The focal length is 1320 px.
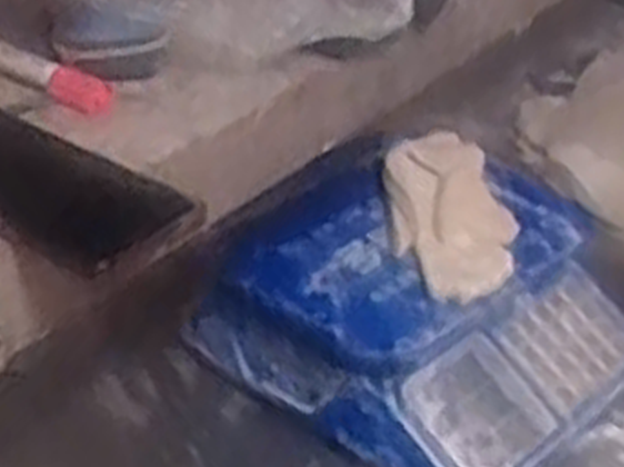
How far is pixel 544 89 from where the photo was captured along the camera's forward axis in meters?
1.752

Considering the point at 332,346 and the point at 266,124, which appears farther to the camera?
the point at 332,346

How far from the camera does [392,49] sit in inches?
36.64

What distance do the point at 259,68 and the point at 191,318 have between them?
1.218 feet

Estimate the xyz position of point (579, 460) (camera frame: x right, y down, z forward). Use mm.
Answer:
(212, 180, 1050)

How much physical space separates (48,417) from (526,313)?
0.395m

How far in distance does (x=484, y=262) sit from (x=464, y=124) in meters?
0.580

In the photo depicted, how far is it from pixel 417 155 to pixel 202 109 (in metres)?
0.454

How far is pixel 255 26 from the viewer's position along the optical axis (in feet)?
2.651

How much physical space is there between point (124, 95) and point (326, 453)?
376 mm

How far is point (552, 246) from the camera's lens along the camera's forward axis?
1.153 metres

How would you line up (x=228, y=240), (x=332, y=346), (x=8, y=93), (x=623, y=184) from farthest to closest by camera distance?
(x=623, y=184) → (x=228, y=240) → (x=332, y=346) → (x=8, y=93)

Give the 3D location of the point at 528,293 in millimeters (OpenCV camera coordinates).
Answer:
(180, 50, 1095)

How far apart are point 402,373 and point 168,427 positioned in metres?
0.200

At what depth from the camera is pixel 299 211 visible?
1.152 metres

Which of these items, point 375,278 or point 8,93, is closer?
point 8,93

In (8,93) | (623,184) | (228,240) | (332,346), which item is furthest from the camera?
(623,184)

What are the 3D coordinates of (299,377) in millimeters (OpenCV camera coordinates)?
(-10, 113, 1051)

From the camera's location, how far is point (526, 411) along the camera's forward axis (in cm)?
103.4

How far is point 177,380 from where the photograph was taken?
1.107 metres

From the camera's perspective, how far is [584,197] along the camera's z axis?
1.443m

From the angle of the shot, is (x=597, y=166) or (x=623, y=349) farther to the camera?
(x=597, y=166)

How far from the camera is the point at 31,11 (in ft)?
2.564
